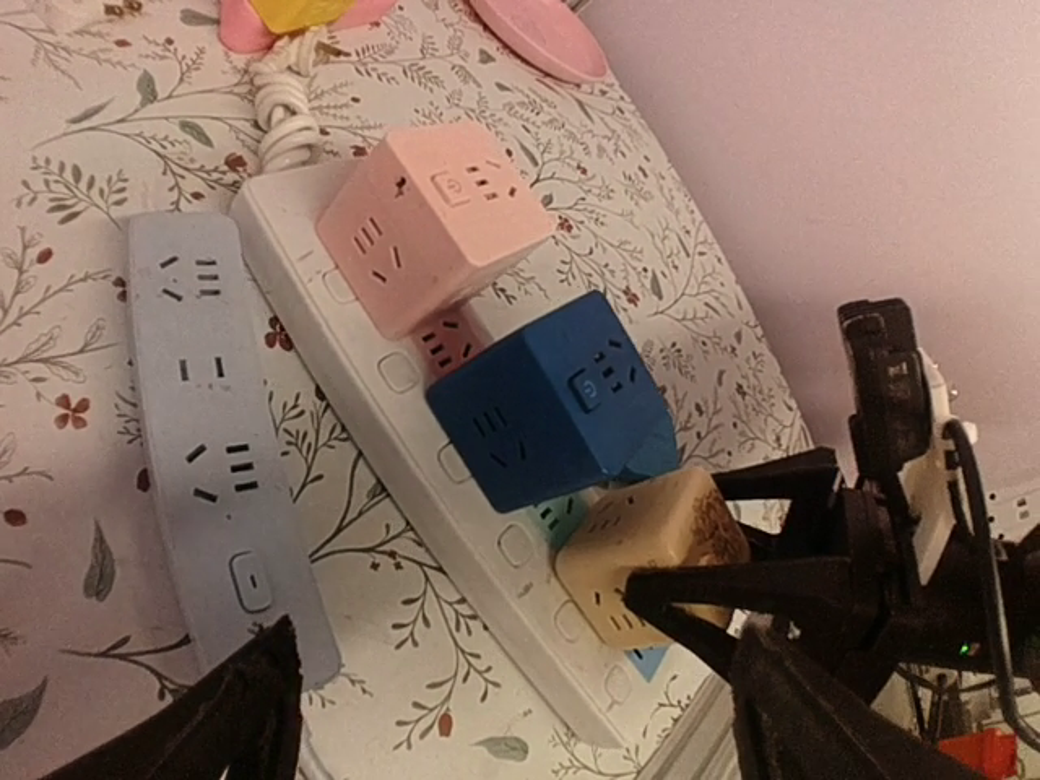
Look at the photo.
Please estimate the real-world length of the blue cube at pixel (546, 415), taking its longest visible dimension. In mm, please. A rough figure will do. Leave out the unit.
Answer:
80
Planning a pinch grasp on the blue cube at pixel (546, 415): how wide is it? In mm, please. A rough figure will do. Leave out the unit.
Answer:
56
Is it the blue cube at pixel (546, 415) or the white power strip at pixel (605, 689) that's farther from the camera?
Answer:
white power strip
